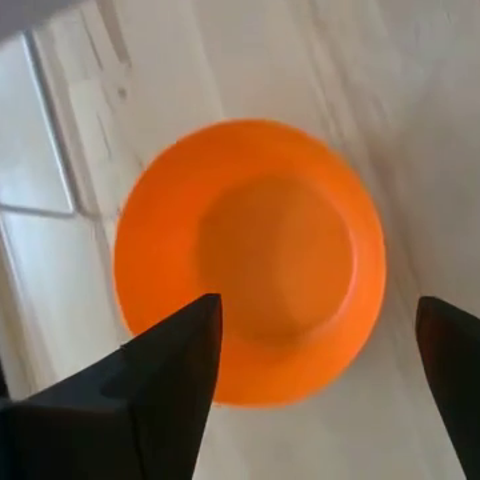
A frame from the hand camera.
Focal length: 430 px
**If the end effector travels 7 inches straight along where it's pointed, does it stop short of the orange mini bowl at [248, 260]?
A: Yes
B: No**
B

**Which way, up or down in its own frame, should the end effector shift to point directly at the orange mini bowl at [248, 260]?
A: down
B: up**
A

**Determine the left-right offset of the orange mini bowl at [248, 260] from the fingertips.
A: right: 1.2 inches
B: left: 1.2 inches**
B

